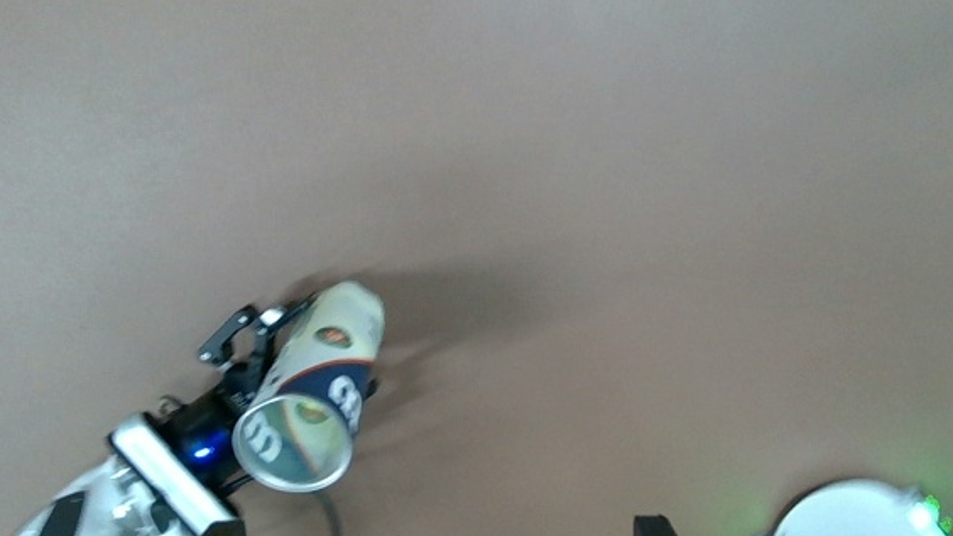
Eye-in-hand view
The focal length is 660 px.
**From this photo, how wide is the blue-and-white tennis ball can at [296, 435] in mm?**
Approx. 70 mm.

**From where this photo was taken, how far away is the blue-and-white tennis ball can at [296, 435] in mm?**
Approx. 459 mm.

